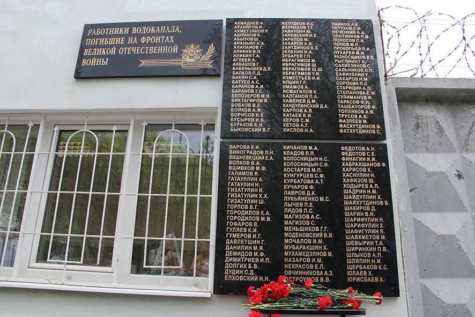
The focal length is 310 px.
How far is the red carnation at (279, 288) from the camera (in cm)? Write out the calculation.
Endpoints: (279, 276), (287, 296)
True size ≈ 16.5 cm
Size in pixels = √((287 − 279)² + (296 − 276)²) = 22 px
Distance from the camera = focal length × true size / size in pixels = 310 × 16.5 / 22 = 232.5 cm
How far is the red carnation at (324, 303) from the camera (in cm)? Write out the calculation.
Endpoints: (317, 302), (333, 302)
True size ≈ 11.3 cm
Size in pixels = 333 − 317 = 16 px
Distance from the camera = focal length × true size / size in pixels = 310 × 11.3 / 16 = 218.9 cm
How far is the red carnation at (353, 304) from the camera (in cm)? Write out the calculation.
Endpoints: (341, 301), (360, 307)
True size ≈ 15.0 cm
Size in pixels = √((360 − 341)² + (307 − 301)²) = 20 px
Distance from the camera = focal length × true size / size in pixels = 310 × 15.0 / 20 = 232.5 cm
